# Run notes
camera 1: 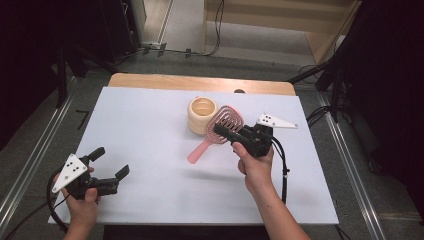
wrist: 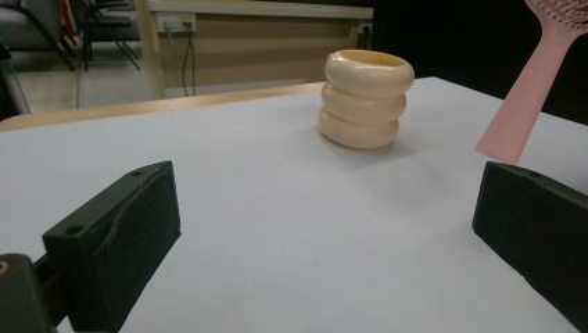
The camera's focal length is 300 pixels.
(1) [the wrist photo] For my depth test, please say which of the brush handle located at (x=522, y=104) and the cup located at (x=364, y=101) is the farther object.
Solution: The cup sits farther back.
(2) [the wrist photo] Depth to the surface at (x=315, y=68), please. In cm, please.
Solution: Approximately 179.1 cm.
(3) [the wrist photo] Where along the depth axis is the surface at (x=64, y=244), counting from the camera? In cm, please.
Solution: Depth: 5.5 cm.
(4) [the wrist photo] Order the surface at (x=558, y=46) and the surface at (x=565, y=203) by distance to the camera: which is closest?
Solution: It's the surface at (x=565, y=203).
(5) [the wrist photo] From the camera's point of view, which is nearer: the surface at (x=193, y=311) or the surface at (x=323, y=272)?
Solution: The nearer one is the surface at (x=193, y=311).
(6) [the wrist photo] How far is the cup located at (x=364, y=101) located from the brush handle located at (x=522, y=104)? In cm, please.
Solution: roughly 14.7 cm
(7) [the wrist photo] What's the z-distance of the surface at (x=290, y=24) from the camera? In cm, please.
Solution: Looks like 160.7 cm.
